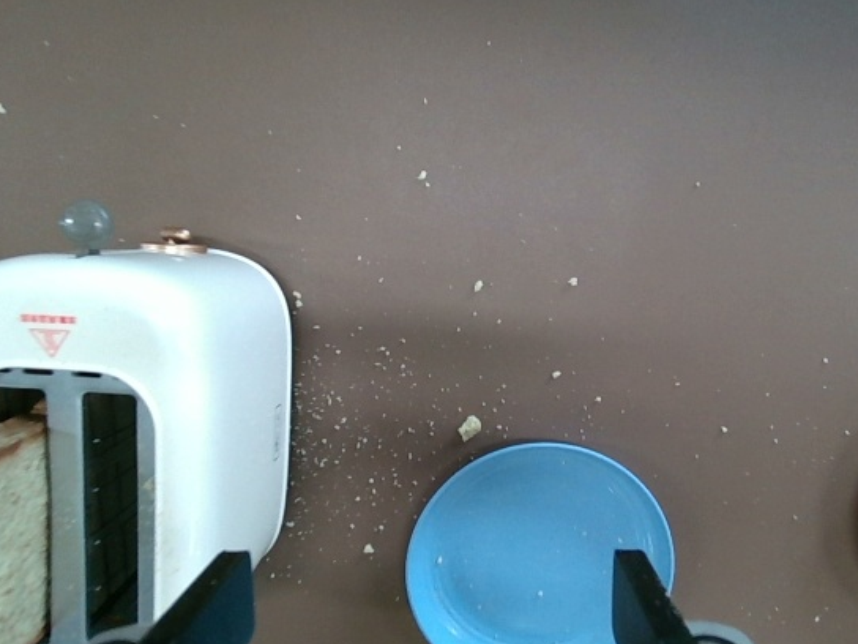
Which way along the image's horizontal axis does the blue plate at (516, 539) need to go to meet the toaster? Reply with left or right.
left

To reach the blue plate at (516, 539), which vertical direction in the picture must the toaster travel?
down

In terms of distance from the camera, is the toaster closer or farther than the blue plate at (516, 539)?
closer

